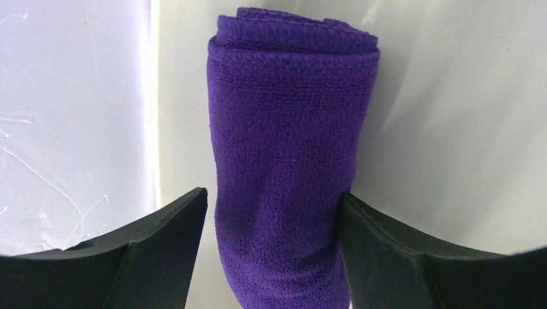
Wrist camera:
Question: Estimate the straight-line distance from the gripper tips to the purple towel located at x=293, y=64. [centimetres]
Answer: It measures 7.9 cm.

